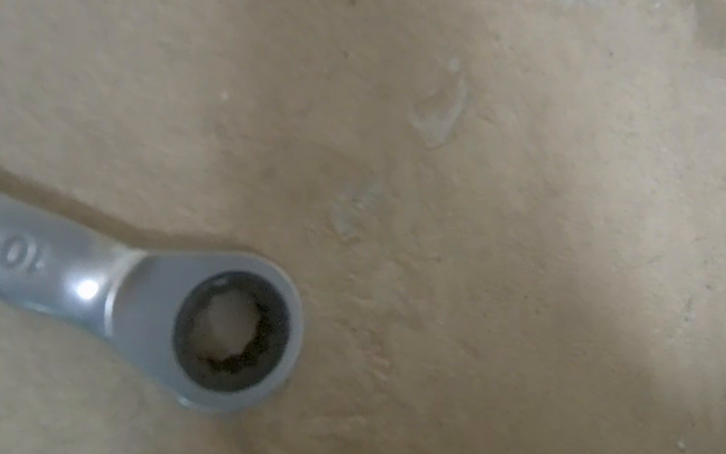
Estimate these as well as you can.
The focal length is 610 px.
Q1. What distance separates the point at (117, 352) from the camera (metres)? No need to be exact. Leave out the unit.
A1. 0.07

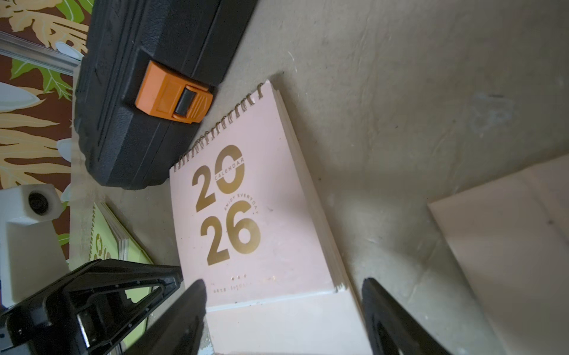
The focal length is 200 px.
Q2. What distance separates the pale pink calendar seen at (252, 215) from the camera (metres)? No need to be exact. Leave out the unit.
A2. 0.15

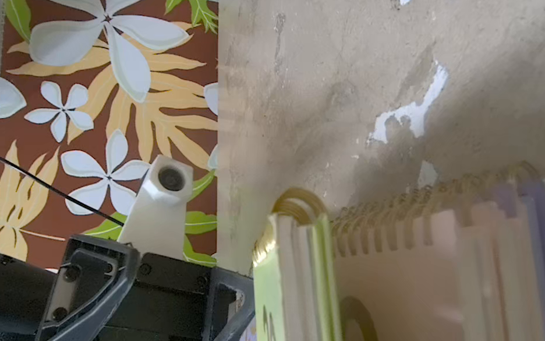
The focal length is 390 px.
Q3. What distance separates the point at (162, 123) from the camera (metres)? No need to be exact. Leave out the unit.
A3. 0.77

